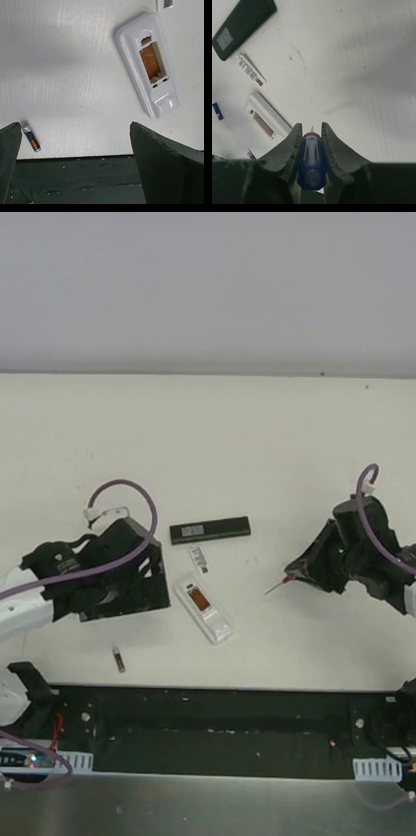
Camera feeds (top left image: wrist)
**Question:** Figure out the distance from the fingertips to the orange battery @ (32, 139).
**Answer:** Approx. 99 mm.

